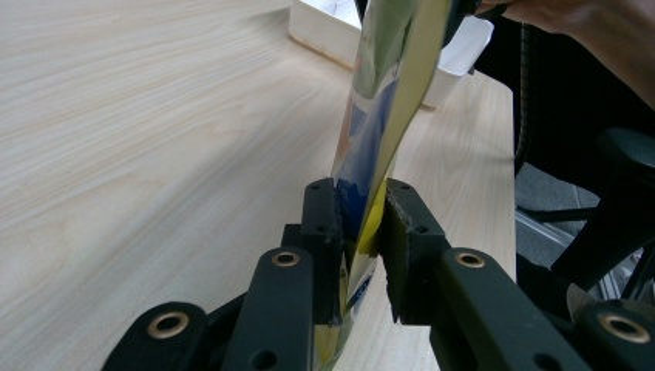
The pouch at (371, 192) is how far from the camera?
Around 8.4 centimeters.
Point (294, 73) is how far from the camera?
Around 35.9 centimeters.
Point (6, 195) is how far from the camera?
Around 17.1 centimeters.
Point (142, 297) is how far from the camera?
Around 15.8 centimeters.
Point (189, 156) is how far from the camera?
Around 22.9 centimeters.
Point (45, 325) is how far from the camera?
Around 13.9 centimeters.
